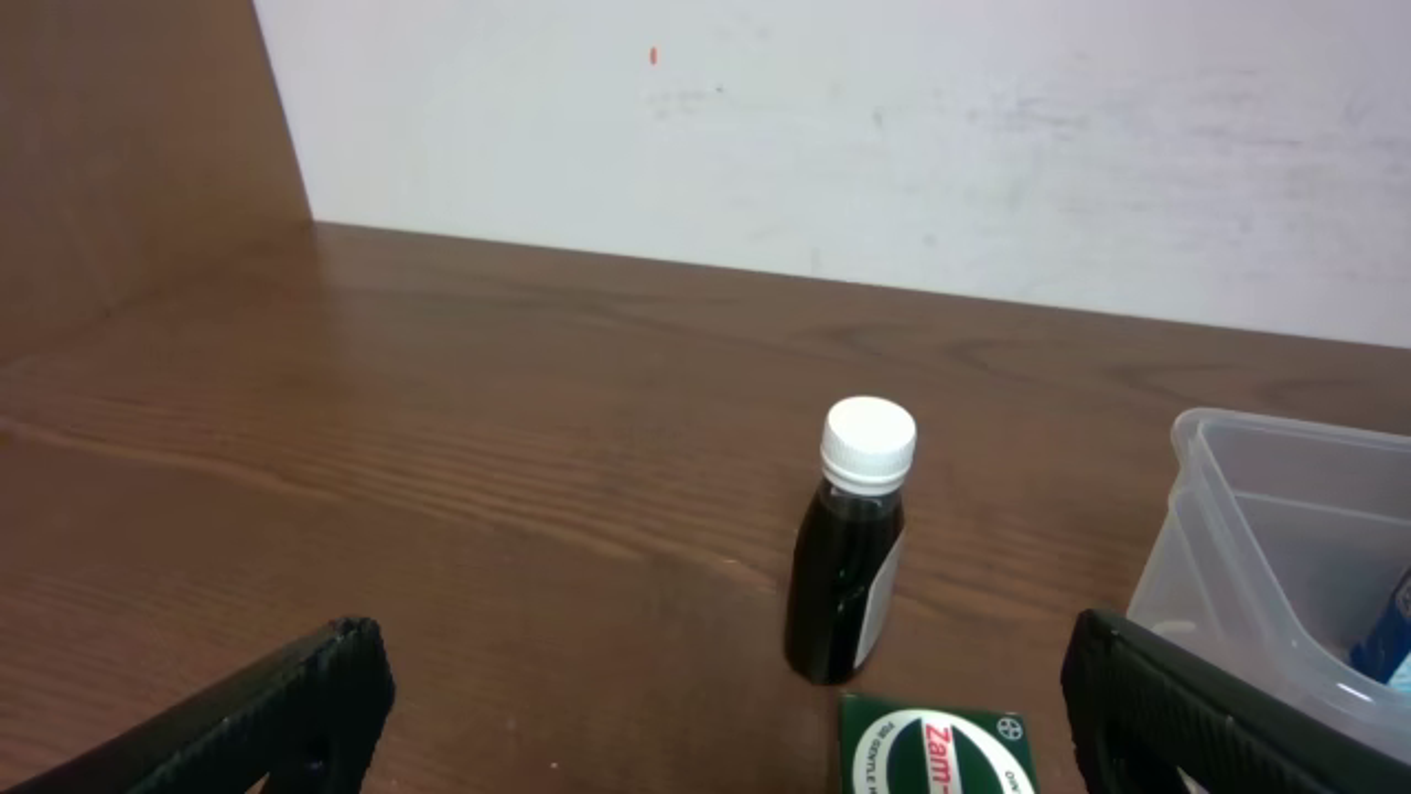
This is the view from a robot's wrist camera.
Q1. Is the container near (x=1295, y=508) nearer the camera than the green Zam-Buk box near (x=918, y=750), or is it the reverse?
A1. The green Zam-Buk box.

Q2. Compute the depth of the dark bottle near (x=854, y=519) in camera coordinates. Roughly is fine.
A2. 9 inches.

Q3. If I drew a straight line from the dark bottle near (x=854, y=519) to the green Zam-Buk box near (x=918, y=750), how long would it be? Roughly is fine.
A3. 3 inches.

